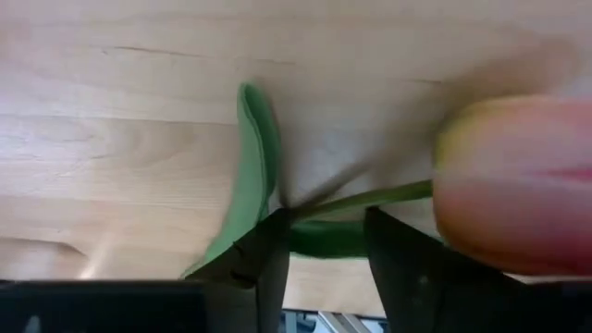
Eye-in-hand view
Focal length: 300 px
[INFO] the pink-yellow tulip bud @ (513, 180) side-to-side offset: 3.6 centimetres to the right
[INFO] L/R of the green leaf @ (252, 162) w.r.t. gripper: Left
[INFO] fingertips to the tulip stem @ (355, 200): 1.5 centimetres
